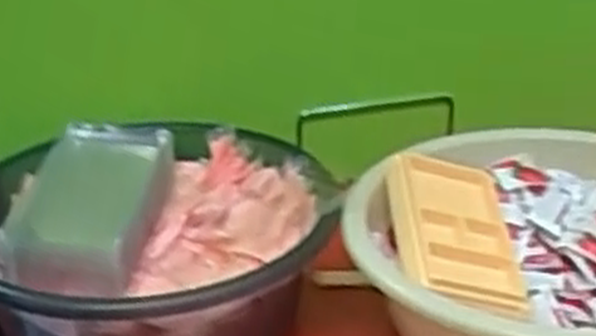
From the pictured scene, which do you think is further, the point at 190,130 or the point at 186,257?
the point at 190,130

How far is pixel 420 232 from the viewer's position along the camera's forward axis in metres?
0.671

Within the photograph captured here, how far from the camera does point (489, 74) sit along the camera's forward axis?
0.875 m

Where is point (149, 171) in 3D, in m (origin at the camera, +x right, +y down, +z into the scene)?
(-0.114, 0.003, 0.760)

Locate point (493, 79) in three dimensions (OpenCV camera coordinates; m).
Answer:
(0.176, -0.079, 0.896)

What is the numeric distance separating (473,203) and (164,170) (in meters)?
0.227

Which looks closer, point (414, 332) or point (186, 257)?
point (414, 332)

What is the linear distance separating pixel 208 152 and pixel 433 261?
239 mm

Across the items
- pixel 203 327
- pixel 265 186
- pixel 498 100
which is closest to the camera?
pixel 203 327

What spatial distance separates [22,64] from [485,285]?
36.0 cm

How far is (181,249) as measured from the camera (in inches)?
27.98

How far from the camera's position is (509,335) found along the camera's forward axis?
555mm

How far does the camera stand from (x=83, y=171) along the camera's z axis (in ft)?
2.680

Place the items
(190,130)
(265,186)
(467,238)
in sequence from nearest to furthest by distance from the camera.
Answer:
(467,238)
(265,186)
(190,130)

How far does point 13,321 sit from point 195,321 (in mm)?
118

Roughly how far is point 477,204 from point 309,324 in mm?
158

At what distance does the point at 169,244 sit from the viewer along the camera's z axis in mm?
699

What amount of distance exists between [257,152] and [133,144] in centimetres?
9.9

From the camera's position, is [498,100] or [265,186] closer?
[265,186]

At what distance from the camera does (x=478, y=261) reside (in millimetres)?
649

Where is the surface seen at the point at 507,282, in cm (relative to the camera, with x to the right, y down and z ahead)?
(13.4, 7.3, 63.4)

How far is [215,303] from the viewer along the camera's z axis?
585mm

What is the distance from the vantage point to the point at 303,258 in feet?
2.032
